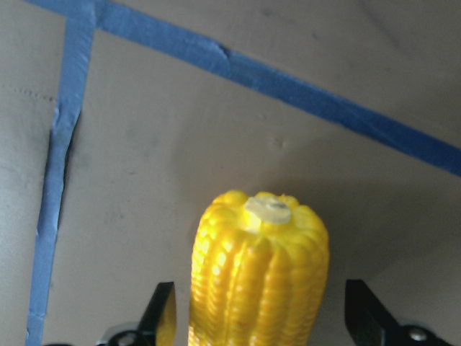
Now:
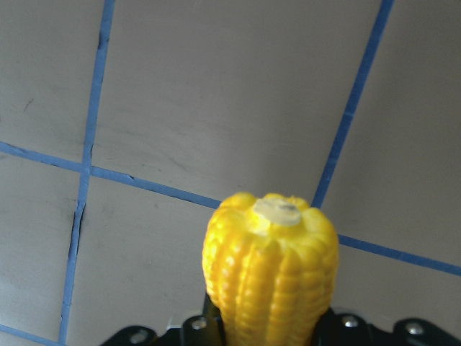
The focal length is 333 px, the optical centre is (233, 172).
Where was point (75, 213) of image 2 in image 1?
[54, 132]
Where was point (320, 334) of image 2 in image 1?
on the gripper
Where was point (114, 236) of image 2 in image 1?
[153, 200]
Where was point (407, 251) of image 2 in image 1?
out of view
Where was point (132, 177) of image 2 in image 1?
[224, 49]
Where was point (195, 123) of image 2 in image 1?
out of view
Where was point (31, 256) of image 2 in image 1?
out of view
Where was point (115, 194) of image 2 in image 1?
[167, 96]
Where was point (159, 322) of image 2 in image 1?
out of view
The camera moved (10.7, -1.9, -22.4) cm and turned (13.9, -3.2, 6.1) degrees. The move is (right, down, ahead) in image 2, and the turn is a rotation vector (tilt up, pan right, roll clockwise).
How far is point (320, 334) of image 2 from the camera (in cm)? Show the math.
Same point in image 1: it moves with the camera, so can't triangulate
Depth ≈ 10.7 cm
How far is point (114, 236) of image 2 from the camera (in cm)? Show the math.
Same point in image 1: (153, 200)
Lens distortion: small
With the camera's turn undone = (153, 200) rotated by (-13.9, 3.2, -6.1) degrees = (177, 292)
Disparity in x = 177 − 114 = 63 px
Pixels from centre = 177 − 233 = -56 px
Depth = (focal length × move right − pixels from centre × move ahead) / disparity = (333 × 10.7 − (-56) × (-22.4)) / 63 = (3563.1 − 1254.4) / 63 = 2308.7 / 63 = 36.6 cm
